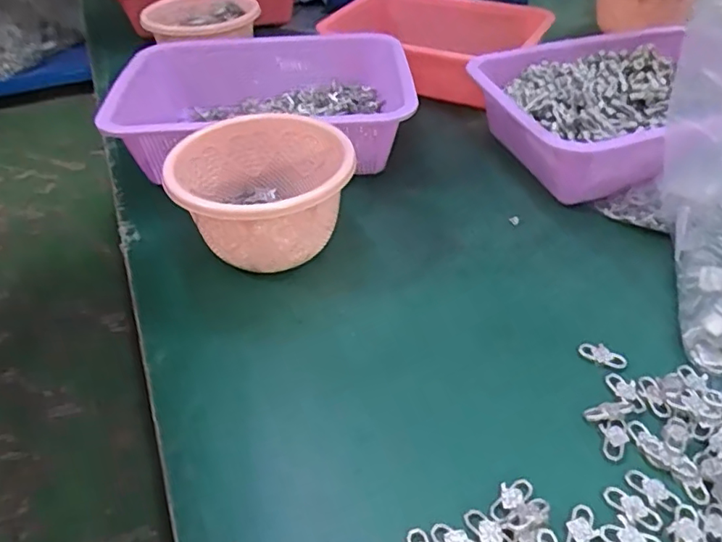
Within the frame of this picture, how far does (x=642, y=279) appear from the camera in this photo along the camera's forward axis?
0.475 metres

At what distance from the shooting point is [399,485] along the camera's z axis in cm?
34.1

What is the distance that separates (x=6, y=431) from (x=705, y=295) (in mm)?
1303

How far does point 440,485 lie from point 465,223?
256mm

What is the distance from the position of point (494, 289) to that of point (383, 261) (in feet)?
0.307

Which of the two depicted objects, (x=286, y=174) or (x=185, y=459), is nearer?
(x=185, y=459)

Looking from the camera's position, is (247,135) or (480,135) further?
(480,135)

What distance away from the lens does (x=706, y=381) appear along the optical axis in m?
0.390

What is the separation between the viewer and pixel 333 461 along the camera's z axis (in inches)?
14.08

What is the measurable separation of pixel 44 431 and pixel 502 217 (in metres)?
1.099

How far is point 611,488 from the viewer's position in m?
0.334

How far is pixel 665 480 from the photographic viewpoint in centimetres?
33.8

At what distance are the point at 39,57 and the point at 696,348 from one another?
2.292 metres

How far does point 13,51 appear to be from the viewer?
5.992 ft

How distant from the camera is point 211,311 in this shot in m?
0.462

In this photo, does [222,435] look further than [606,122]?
No

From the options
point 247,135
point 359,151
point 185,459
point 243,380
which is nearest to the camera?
point 185,459

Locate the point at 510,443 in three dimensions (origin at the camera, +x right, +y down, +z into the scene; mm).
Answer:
(94, 108, 361)

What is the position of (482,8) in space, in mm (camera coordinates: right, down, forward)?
(187, -405, 889)

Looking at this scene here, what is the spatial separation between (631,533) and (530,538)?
0.056 m

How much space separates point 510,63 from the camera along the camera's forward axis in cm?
64.4

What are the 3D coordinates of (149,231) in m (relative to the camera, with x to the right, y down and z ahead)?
(-0.194, -0.036, 0.530)

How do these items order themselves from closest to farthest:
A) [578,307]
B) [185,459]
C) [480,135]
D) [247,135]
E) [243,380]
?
[185,459]
[243,380]
[578,307]
[247,135]
[480,135]
